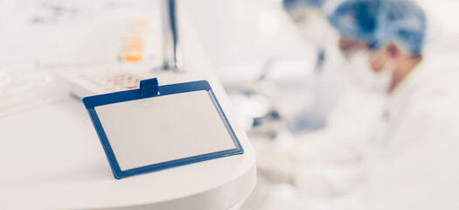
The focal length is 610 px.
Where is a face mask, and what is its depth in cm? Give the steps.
Location: (368, 74)
Edge pixels: (348, 60), (389, 86)
Apparent size = √((389 - 348)² + (86 - 60)²) = 49 px
Real size ≈ 12.0 cm
Distance from the camera = focal length · real size / apparent size = 610 · 12.0 / 49 = 149.4 cm
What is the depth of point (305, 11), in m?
1.964
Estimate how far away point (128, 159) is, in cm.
61.3
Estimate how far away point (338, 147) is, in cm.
178.3
